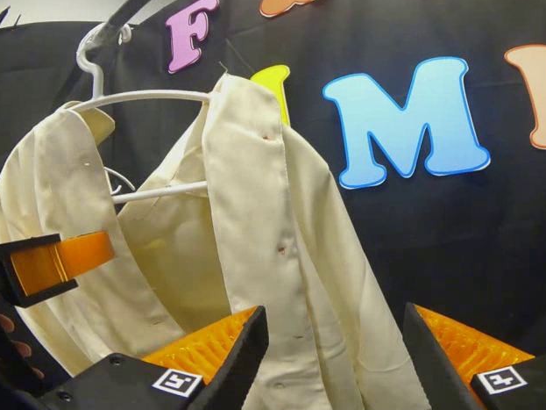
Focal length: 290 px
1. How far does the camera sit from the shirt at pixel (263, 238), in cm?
approx. 20.3 cm
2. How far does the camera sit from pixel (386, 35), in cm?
approx. 51.0 cm
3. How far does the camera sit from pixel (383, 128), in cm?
approx. 55.6 cm
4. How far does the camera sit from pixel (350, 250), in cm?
approx. 24.2 cm
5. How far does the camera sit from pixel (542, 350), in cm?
approx. 44.4 cm
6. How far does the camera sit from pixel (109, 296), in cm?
approx. 22.0 cm
